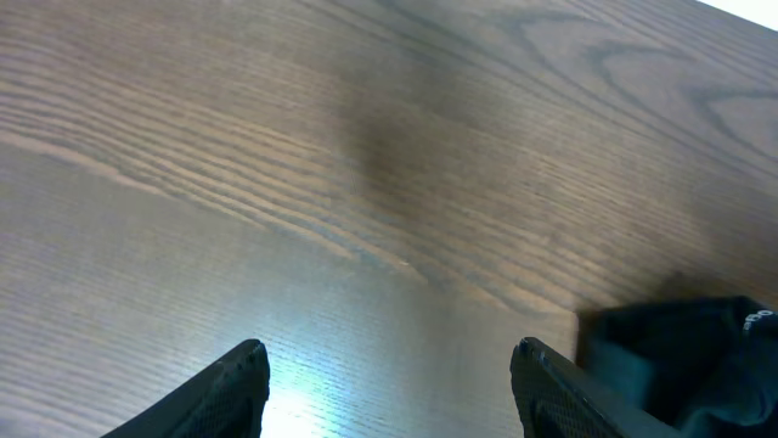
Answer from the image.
**what's the side-to-side gap from the fingers to the black fabric at (685,353)
I need it in centimetres. Format: JSON Count left as positive.**
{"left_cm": -21.9}

**Along the approach axis only, how far from the fingertips to the black fabric at (685,353), in centimetres? Format: JSON**
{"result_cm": 14.8}

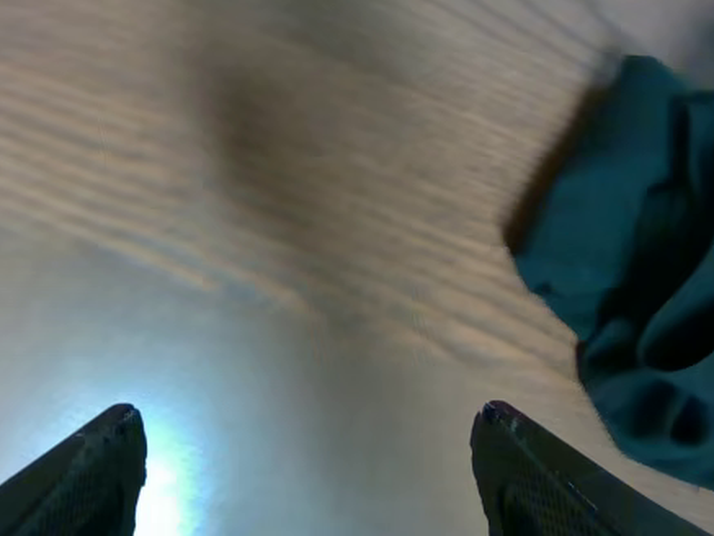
**what's the side-to-side gap from the fingers to the black garment at (696,321)
I need it in centimetres. Format: JSON Positive means left.**
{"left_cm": -19.0}

**Along the approach axis only, how far from the fingertips to the black garment at (696,321), in centimetres? Format: JSON**
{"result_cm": 14.4}

